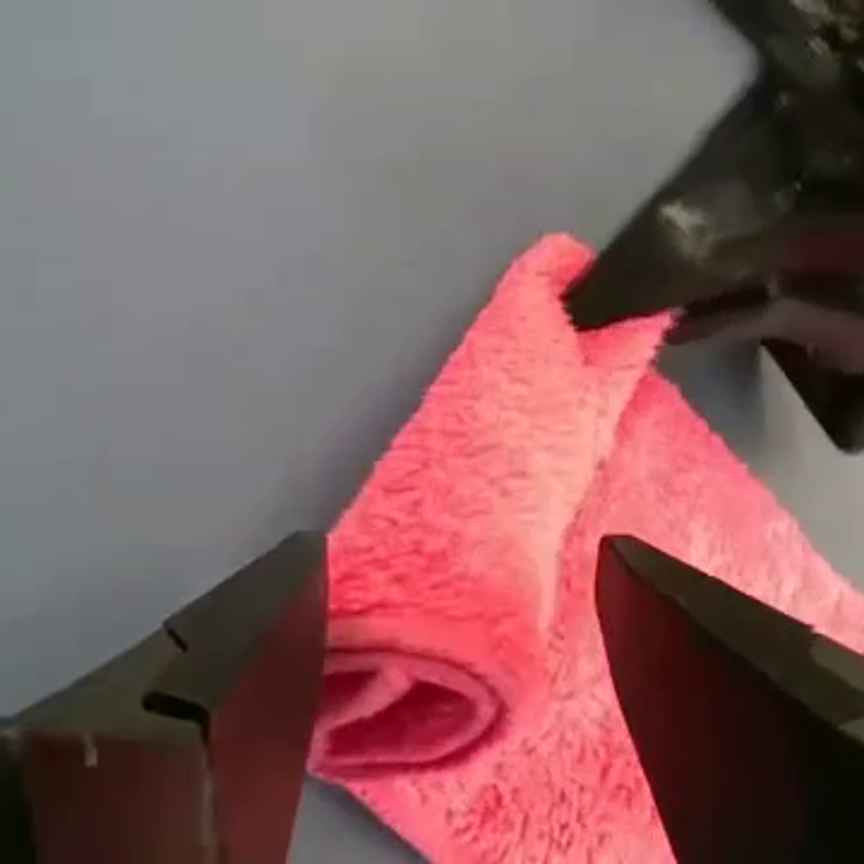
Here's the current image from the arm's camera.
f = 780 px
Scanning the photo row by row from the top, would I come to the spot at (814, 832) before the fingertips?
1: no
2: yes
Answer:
1
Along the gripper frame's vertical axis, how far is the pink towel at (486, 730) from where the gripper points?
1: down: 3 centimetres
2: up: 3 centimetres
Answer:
1
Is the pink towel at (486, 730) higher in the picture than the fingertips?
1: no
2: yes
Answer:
1
